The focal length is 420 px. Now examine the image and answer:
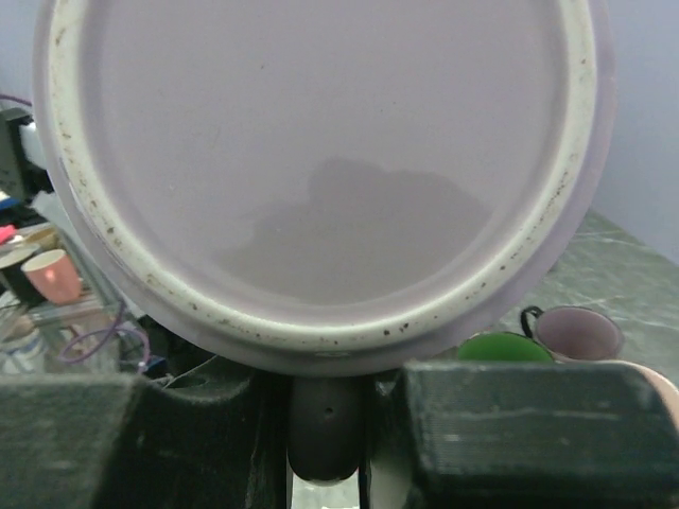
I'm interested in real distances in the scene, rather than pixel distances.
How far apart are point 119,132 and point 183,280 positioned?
2.8cm

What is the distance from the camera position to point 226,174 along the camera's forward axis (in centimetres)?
7.2

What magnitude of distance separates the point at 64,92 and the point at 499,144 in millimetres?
73

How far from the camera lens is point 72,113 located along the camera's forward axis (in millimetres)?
68

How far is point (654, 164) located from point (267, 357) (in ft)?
2.599

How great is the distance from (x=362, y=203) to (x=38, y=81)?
5.8cm

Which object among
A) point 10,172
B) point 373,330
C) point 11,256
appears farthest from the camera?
point 11,256

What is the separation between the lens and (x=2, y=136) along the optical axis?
455mm

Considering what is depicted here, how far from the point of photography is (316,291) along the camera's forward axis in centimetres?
7.2

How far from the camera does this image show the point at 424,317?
70 millimetres

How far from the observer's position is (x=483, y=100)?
0.071m

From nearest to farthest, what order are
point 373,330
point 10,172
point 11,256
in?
point 373,330 → point 10,172 → point 11,256

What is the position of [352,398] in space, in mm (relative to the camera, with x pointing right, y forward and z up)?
(1, 81, -28)

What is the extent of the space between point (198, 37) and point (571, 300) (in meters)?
0.684

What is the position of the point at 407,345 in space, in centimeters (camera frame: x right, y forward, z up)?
(1.1, 7.4, -1.7)

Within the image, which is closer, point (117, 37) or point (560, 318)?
point (117, 37)

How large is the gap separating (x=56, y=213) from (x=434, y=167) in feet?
1.851

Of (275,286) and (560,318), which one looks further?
(560,318)

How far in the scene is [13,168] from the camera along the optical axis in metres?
0.477

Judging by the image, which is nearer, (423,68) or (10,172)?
(423,68)

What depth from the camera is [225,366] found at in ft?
0.256

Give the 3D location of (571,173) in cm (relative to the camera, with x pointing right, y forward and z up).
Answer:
(3.9, 7.1, 1.3)

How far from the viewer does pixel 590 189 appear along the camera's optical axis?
0.074 m
